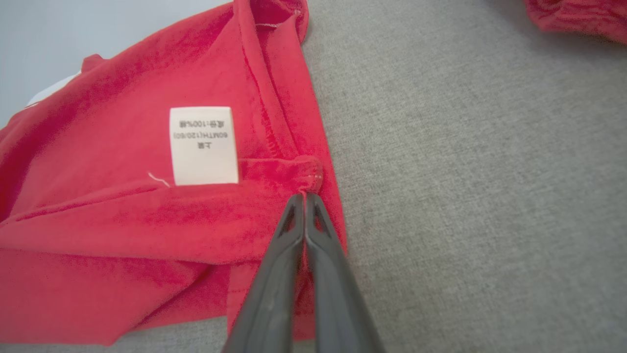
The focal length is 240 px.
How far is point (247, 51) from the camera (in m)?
0.143
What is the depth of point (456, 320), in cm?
7.7
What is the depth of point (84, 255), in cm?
11.3
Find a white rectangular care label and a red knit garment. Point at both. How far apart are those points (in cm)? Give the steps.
White rectangular care label: pixel (201, 124), depth: about 10.0 cm
Red knit garment: pixel (131, 253), depth: about 10.5 cm
Offset in the image plane: about 6.6 cm
Depth offset = 10.5 - 10.0 = 0.5 cm
Total distance = sqrt(offset in the image plane^2 + depth offset^2) = sqrt(6.6^2 + 0.5^2) = 6.6 cm
